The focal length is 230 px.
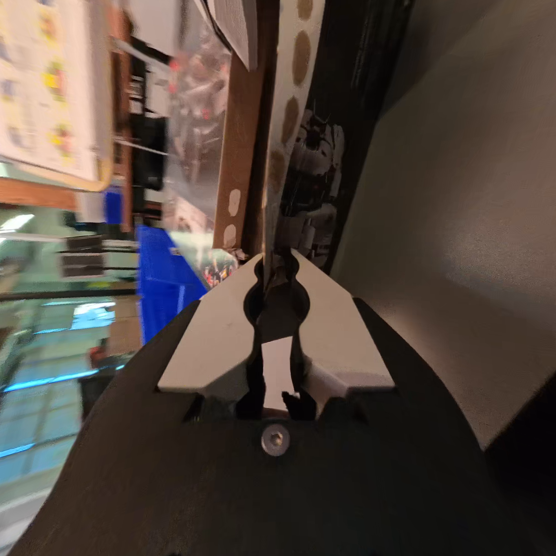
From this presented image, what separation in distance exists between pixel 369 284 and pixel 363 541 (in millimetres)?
140

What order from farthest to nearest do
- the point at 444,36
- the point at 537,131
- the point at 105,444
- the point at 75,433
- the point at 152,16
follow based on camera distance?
the point at 75,433, the point at 152,16, the point at 444,36, the point at 537,131, the point at 105,444

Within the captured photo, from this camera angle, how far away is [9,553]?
3.9 centimetres

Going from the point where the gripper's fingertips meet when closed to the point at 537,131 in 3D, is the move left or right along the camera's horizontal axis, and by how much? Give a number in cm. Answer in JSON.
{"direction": "right", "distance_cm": 10.7}

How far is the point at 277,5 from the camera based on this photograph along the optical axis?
11.4 cm

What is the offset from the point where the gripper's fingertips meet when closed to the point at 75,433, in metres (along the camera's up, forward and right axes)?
(-2.915, 4.202, -3.776)

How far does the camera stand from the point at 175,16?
11.031ft

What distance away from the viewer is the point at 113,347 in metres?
3.059

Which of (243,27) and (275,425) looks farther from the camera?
(243,27)

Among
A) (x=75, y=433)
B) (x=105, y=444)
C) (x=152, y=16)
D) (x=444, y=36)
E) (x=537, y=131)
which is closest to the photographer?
(x=105, y=444)

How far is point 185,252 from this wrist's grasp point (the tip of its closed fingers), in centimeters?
20.9

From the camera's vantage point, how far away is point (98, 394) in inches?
38.77

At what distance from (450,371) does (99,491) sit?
14.7cm

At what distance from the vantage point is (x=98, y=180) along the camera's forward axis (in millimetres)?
431

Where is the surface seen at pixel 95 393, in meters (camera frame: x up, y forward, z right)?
(-0.482, 0.976, -0.764)

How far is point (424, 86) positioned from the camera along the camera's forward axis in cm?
13.2

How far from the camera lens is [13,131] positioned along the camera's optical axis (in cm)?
43.4

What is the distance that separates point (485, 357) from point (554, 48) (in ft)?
0.428

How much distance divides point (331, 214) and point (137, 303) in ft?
12.522

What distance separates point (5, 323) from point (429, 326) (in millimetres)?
5481

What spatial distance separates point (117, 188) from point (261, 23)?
1871 mm

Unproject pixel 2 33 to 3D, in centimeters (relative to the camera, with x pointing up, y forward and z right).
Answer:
(39.8, 38.0, -44.8)

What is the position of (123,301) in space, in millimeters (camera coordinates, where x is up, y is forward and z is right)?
(-330, 3344, -2210)

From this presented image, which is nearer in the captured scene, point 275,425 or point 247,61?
point 275,425

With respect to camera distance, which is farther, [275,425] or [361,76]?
[361,76]

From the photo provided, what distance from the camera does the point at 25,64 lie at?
388mm

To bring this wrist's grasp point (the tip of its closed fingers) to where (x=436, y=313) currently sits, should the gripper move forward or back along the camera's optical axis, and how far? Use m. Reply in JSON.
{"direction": "back", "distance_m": 0.024}
